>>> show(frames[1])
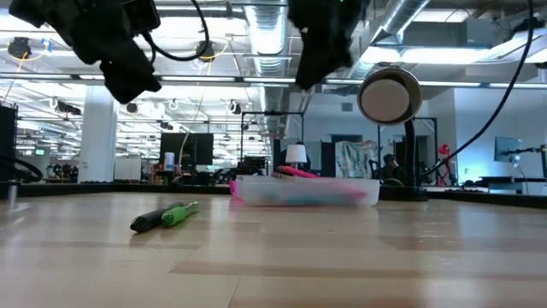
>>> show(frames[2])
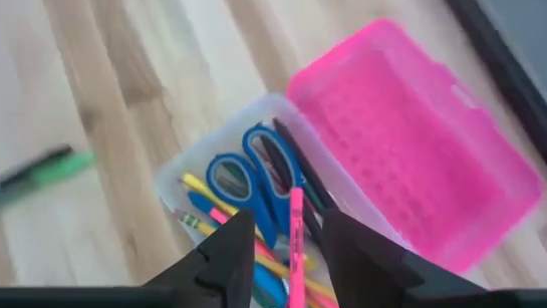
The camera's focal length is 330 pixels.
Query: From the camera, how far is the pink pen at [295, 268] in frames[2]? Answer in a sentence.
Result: Along the camera's viewing axis, the pink pen at [295, 268] in frames[2] is 0.255 meters out.
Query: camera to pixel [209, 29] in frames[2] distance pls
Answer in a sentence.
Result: Pixel [209, 29] in frames[2] has a depth from the camera of 0.337 meters.
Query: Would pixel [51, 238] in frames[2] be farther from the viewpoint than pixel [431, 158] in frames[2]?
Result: No.
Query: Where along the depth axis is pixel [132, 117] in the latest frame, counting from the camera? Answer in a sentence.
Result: From the lens, pixel [132, 117] in the latest frame is about 0.304 meters away.
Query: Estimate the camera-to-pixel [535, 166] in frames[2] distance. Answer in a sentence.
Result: The distance from the camera to pixel [535, 166] in frames[2] is 0.331 meters.
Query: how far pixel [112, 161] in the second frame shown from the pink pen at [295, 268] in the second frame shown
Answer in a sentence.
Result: Taking depth into account, pixel [112, 161] in the second frame shown and the pink pen at [295, 268] in the second frame shown are 0.188 meters apart.
